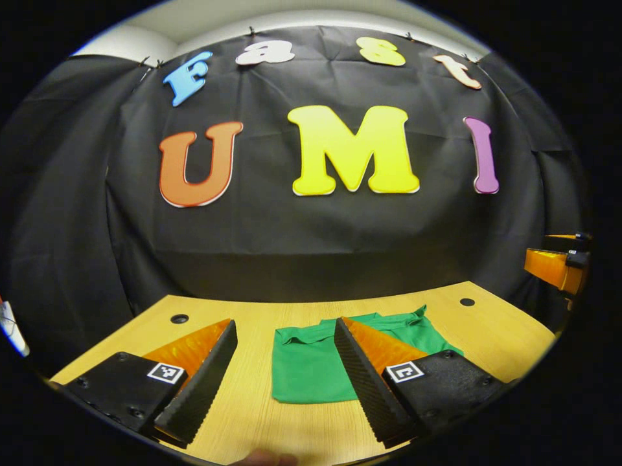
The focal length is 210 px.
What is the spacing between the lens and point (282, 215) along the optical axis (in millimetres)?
528

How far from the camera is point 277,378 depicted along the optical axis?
261mm

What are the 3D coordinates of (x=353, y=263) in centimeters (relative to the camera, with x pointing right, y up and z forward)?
(11.3, -8.9, 53.5)

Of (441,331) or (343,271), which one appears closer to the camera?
(441,331)

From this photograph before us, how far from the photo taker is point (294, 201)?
0.53 metres

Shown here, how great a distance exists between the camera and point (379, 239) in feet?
1.70

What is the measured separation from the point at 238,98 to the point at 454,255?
2.906ft

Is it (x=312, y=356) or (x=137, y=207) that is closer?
(x=312, y=356)

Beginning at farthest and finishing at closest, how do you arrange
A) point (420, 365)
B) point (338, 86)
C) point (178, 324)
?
point (338, 86) > point (178, 324) > point (420, 365)

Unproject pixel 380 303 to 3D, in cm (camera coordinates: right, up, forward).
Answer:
(19.8, -22.3, 52.9)

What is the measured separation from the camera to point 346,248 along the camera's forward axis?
1.722 feet

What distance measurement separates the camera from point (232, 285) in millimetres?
552

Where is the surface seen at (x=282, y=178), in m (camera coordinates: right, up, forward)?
(-0.072, 0.165, 0.526)

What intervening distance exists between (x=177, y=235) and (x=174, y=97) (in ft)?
1.98

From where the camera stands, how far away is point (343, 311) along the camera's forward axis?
1.682 feet

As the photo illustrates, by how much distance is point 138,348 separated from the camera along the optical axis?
259 millimetres

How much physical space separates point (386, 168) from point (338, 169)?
0.424 feet

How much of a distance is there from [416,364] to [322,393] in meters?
0.26

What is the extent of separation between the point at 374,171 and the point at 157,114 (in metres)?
0.78

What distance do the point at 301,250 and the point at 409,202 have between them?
0.32m

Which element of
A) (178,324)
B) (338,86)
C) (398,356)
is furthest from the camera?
(338,86)

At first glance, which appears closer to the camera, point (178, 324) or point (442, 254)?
point (178, 324)

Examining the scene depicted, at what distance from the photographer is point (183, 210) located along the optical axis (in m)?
0.52
